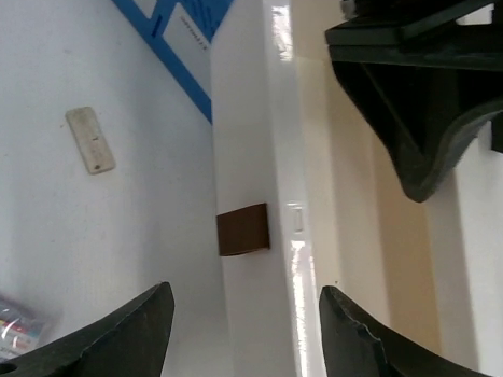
Q1. How wide is the small pale rectangular block, for grasping purposes?
A) 39 millimeters
B) 22 millimeters
A1. B

Q2. The small pale rectangular block: how long?
A) 14 millimeters
B) 55 millimeters
C) 27 millimeters
A2. B

Q3. Depth estimate for the small pale rectangular block, please.
A) 216 millimeters
B) 346 millimeters
A3. B

